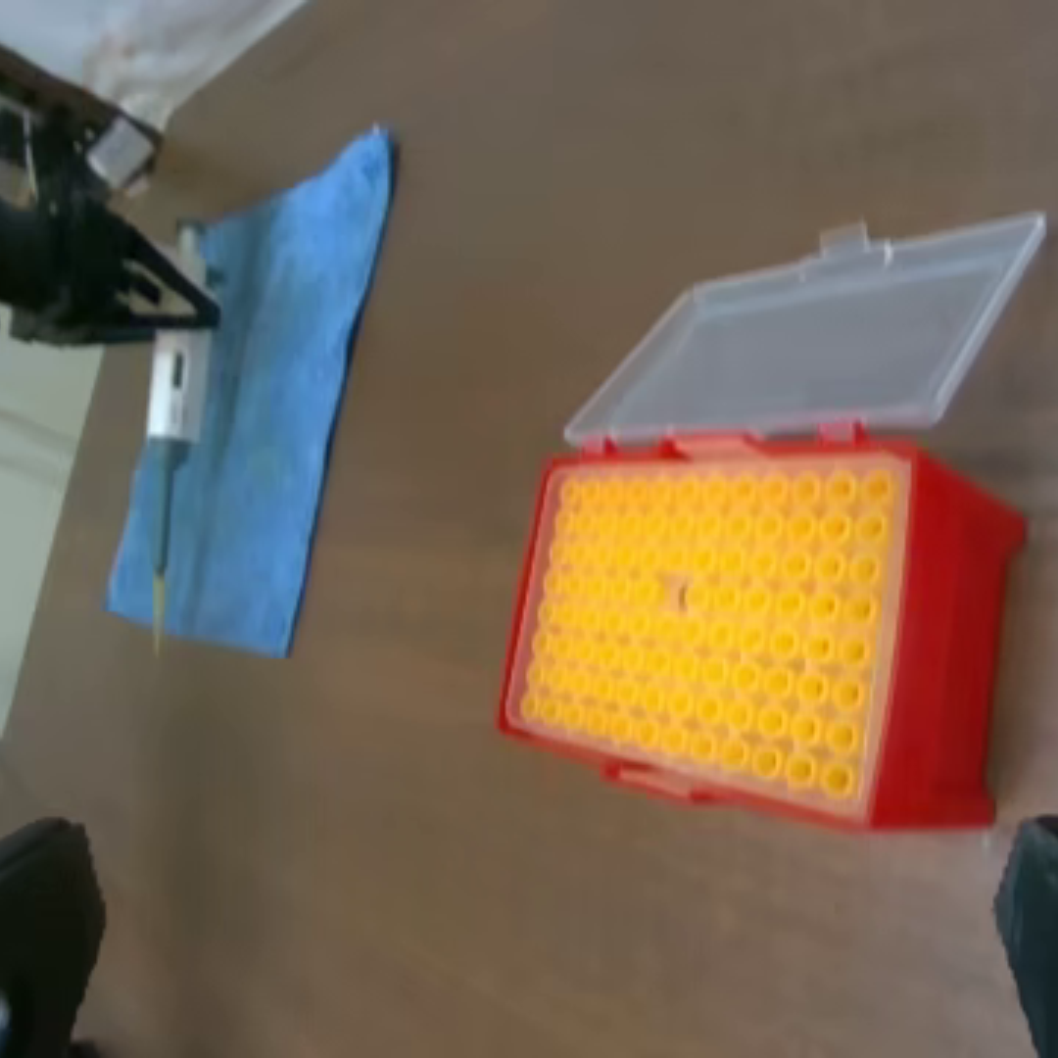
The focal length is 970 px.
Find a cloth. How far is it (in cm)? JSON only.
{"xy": [289, 251], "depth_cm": 62.3}
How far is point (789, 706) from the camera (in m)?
0.21
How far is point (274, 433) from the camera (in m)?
0.58
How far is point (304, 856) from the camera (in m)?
0.45
